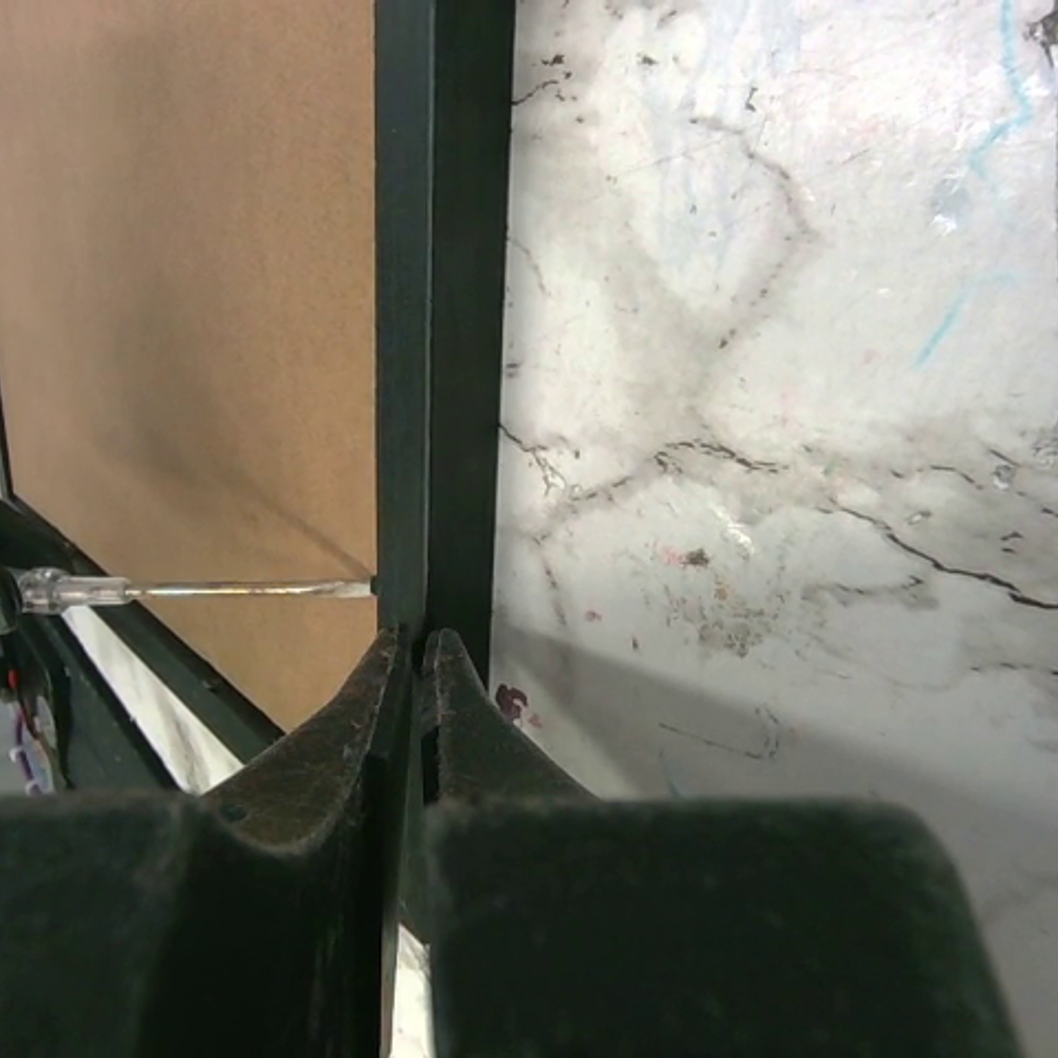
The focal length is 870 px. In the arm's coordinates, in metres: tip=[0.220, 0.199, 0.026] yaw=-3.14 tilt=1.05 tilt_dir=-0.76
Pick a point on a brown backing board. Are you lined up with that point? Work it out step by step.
Brown backing board: at (173, 164)
Where the gripper would land, going straight down: (489, 629)
Offset right in the image ≈ -0.099 m
Offset up in the image ≈ 0.094 m
Image right, in the arm's axes = (cos(yaw), sin(yaw)) = (cos(-3.14), sin(-3.14)) = (-1.000, -0.002)
Image up, in the arm's axes = (-sin(yaw), cos(yaw)) = (0.002, -1.000)
Move = offset right × image right + offset up × image up = -0.099 × (-1.000, -0.002) + 0.094 × (0.002, -1.000) = (0.099, -0.094) m
Goal = tip + move = (0.220, 0.199) + (0.099, -0.094) = (0.319, 0.105) m
Length of the move = √(0.099² + (-0.094)²) = 0.137 m
Lined up (within 0.02 m)? 0.137 ≥ 0.02, so no
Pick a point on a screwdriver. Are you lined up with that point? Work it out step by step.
Screwdriver: at (45, 589)
Where the gripper would land, going straight down: (489, 629)
Offset right in the image ≈ -0.069 m
Offset up in the image ≈ 0.004 m
Image right, in the arm's axes = (cos(yaw), sin(yaw)) = (cos(-3.14), sin(-3.14)) = (-1.000, -0.002)
Image up, in the arm's axes = (-sin(yaw), cos(yaw)) = (0.002, -1.000)
Move = offset right × image right + offset up × image up = -0.069 × (-1.000, -0.002) + 0.004 × (0.002, -1.000) = (0.069, -0.004) m
Goal = tip + move = (0.220, 0.199) + (0.069, -0.004) = (0.289, 0.195) m
Length of the move = √(0.069² + (-0.004)²) = 0.069 m
Lined up (within 0.02 m)? 0.069 ≥ 0.02, so no
